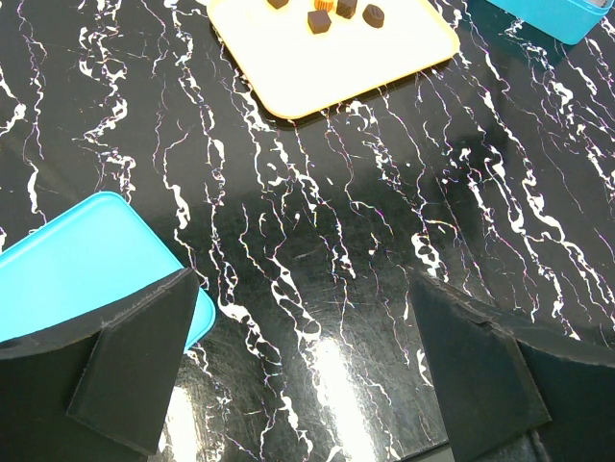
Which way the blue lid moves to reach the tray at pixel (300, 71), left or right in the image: right.
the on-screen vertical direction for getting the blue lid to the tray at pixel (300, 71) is up
